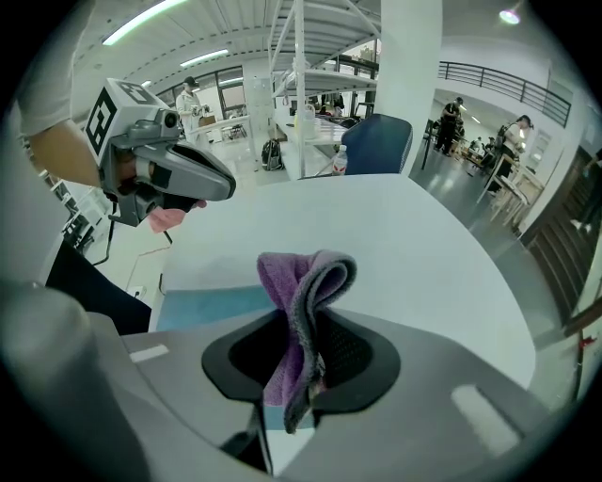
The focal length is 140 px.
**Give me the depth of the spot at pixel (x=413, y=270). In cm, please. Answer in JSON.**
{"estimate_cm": 17.1}

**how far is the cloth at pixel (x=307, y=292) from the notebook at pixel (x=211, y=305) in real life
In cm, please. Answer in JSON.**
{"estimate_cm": 13.1}

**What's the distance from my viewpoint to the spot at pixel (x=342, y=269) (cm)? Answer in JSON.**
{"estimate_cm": 10.0}

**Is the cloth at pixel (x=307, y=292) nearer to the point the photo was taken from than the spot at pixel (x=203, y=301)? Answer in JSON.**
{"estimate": true}

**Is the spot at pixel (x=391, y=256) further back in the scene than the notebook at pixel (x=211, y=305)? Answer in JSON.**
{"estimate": true}

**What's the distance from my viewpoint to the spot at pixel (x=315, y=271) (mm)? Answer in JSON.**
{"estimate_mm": 96}

